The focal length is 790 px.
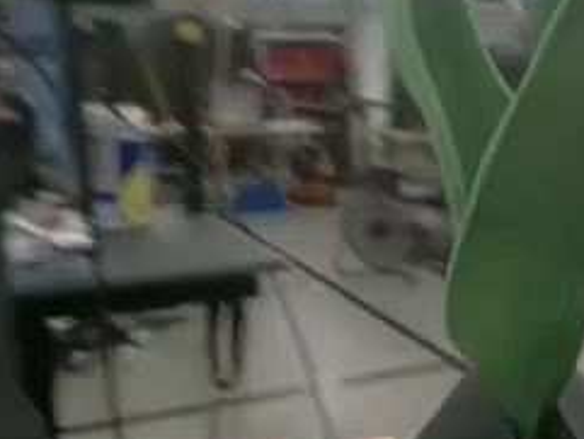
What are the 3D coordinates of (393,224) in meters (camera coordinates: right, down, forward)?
(0.672, 0.031, 5.100)

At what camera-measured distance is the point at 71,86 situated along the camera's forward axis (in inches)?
39.85

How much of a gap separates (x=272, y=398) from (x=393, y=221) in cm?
220.3

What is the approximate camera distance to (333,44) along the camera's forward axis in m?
5.400

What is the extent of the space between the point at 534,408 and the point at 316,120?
5508 mm

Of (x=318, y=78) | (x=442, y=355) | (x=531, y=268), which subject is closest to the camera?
(x=531, y=268)

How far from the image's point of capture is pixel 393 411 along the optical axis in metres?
2.973

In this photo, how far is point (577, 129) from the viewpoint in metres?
0.085

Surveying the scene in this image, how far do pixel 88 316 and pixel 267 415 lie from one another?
6.371 ft

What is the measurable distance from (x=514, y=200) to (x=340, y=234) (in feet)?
17.644

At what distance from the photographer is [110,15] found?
368 mm

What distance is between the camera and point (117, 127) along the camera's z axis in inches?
58.22

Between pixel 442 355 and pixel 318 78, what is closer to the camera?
pixel 442 355

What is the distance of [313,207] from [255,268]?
4.550m

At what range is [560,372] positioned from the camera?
0.089 m

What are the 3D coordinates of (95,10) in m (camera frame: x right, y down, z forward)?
(-0.082, -0.090, 0.366)

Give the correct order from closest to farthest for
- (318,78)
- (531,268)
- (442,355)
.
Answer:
1. (531,268)
2. (442,355)
3. (318,78)

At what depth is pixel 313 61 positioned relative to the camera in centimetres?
543.8

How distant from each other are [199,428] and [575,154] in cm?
297.3

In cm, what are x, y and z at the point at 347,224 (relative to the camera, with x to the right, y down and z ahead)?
(38.5, 3.3, 523.3)

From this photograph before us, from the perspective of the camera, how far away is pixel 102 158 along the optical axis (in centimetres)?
147.4
